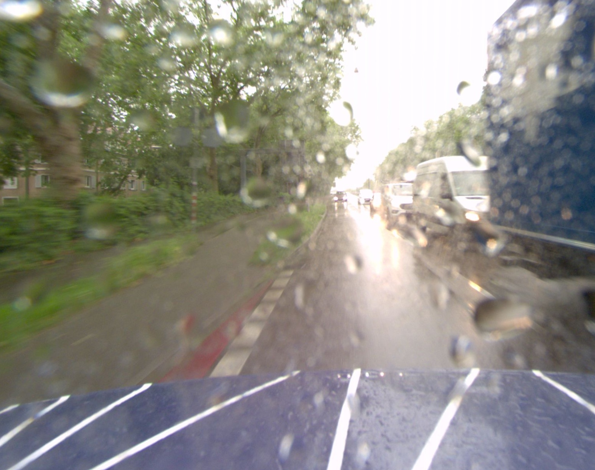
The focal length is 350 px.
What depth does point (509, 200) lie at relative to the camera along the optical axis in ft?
13.5

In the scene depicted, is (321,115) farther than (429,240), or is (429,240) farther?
(321,115)

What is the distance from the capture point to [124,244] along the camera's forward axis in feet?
35.0

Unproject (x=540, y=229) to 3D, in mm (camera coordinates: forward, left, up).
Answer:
(3487, -2699, 47)

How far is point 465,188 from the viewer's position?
30.9 feet

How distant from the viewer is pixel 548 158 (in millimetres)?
3245

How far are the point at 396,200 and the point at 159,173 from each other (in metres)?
36.7

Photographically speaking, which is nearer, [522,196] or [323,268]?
[522,196]

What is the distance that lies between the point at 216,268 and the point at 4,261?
396 cm

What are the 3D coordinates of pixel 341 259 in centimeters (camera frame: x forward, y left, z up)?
(883, -118, -59)

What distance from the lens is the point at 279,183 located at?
3469cm

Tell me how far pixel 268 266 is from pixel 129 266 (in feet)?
8.29

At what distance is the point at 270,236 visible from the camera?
1184cm

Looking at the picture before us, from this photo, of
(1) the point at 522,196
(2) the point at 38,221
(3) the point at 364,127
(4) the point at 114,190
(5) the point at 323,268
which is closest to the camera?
(1) the point at 522,196

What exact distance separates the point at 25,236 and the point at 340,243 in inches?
296

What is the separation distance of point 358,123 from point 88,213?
143 feet

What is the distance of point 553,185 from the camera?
3.16m

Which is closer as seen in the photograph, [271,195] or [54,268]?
[54,268]

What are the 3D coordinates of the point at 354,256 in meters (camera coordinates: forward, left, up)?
(8.94, -1.54, -0.54)

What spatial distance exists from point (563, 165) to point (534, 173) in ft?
1.69

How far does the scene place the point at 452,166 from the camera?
910cm

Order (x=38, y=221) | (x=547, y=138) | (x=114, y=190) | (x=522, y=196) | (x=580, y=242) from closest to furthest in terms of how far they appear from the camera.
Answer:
1. (x=580, y=242)
2. (x=547, y=138)
3. (x=522, y=196)
4. (x=38, y=221)
5. (x=114, y=190)

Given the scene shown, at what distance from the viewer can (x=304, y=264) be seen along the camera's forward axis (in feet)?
28.0
